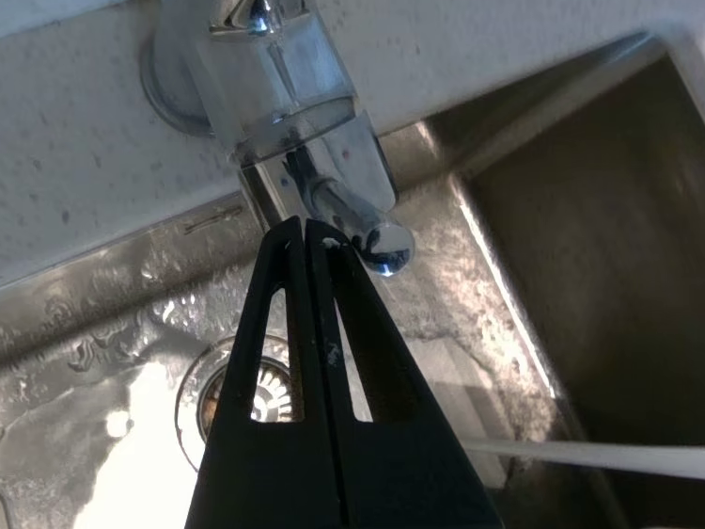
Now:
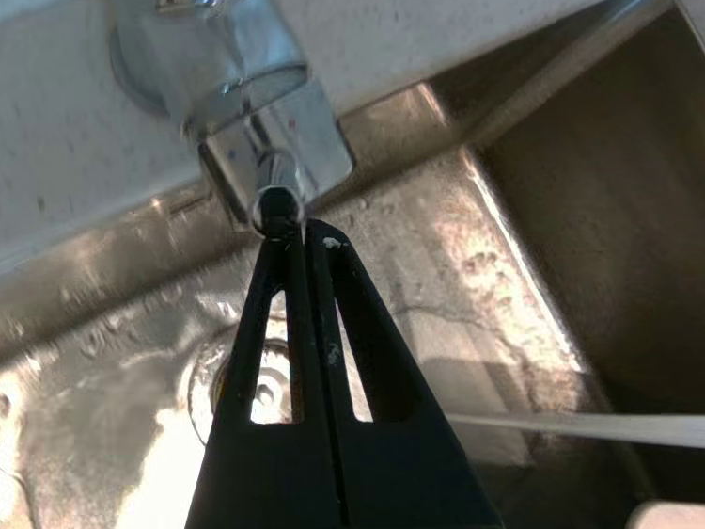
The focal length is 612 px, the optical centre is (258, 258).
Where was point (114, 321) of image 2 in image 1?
[103, 334]
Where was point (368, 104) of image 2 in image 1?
[386, 133]
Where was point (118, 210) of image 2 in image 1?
[143, 226]
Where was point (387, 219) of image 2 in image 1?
hidden
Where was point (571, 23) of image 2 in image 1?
[576, 65]
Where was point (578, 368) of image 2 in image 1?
[554, 395]
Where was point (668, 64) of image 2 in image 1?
[656, 108]
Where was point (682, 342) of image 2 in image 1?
[656, 371]
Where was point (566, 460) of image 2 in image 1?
[539, 486]
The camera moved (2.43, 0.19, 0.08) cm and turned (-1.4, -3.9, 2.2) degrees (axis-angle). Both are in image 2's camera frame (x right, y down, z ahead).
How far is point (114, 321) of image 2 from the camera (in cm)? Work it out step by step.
Same point in image 1: (103, 334)
Lens distortion: small
With the camera's turn undone = (103, 334) rotated by (1.4, 3.9, -2.2) degrees = (150, 323)
Shift in x = 150 - 114 = 36 px
Pixels from centre = 150 - 258 = -108 px
Depth = (focal length × move right - pixels from centre × move ahead) / shift = (612 × 2.43 - (-108) × 0.08) / 36 = (1487.16 - (-8.64)) / 36 = 1495.8 / 36 = 41.5 cm
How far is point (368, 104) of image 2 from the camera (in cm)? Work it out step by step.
Same point in image 1: (386, 133)
Lens distortion: small
With the camera's turn undone = (386, 133) rotated by (1.4, 3.9, -2.2) degrees = (426, 109)
Shift in x = 426 - 368 = 58 px
Pixels from centre = 426 - 258 = 168 px
Depth = (focal length × move right - pixels from centre × move ahead) / shift = (612 × 2.43 - 168 × 0.08) / 58 = (1487.16 - 13.44) / 58 = 1473.72 / 58 = 25.4 cm
